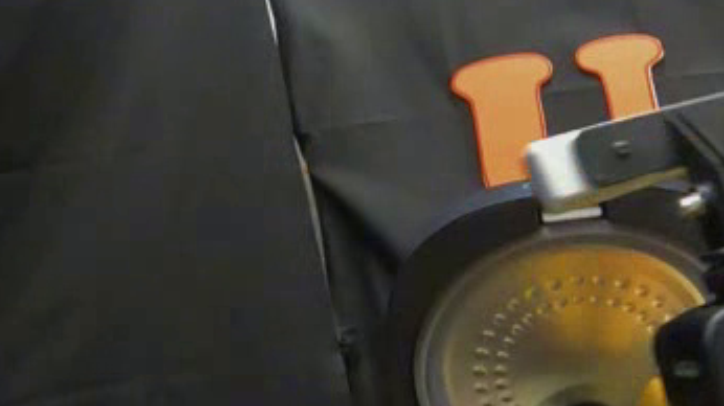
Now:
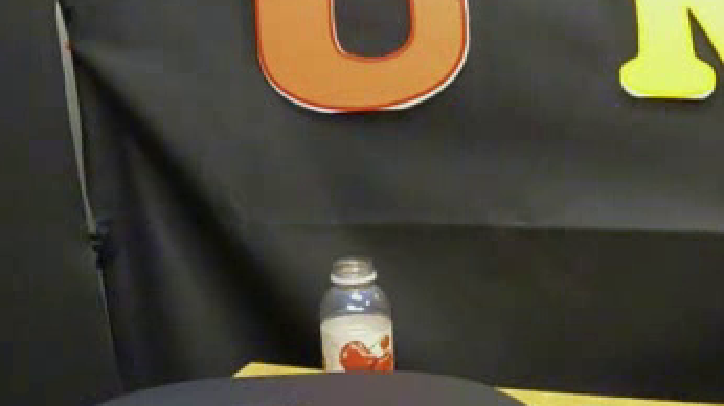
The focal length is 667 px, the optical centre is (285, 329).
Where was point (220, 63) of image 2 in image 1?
[450, 187]
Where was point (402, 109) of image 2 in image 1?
hidden
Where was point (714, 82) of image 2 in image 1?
out of view
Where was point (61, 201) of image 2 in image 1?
[312, 310]
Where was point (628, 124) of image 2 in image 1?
out of view
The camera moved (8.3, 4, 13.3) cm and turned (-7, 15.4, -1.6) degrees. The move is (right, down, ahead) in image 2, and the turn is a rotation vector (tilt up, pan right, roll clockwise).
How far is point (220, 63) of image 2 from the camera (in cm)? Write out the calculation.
Match in image 1: (450, 187)
Lens distortion: too large to triangulate
Depth by eye ≈ 78.8 cm
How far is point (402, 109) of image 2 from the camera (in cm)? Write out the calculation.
Match in image 1: hidden, so can't triangulate
Depth by eye ≈ 71.8 cm
